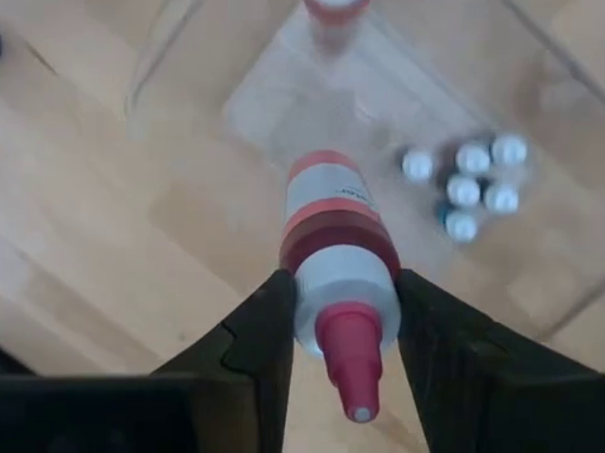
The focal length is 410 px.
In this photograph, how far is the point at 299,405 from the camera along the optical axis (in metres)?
0.347

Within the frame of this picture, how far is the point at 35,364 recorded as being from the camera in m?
0.354

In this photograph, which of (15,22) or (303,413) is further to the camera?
(303,413)

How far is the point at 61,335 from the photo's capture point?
0.345 m

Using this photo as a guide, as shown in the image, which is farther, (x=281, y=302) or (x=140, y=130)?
(x=140, y=130)

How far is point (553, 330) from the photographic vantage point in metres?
0.314

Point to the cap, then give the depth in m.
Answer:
(345, 283), 0.094 m

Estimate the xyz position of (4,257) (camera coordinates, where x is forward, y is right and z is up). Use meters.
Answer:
(0.330, -0.241, -0.025)

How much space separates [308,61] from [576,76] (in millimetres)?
180

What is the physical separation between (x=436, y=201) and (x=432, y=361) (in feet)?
0.769

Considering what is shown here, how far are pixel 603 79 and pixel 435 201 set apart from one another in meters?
0.134

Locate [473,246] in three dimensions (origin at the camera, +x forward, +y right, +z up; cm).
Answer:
(30.1, 12.7, -1.5)

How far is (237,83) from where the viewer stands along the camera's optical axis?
0.932ft

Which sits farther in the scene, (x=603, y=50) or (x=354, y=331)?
(x=603, y=50)

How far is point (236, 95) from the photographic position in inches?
11.26

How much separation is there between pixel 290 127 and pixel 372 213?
0.181m

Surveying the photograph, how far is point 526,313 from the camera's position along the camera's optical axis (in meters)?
0.312

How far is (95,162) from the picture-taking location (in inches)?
12.01
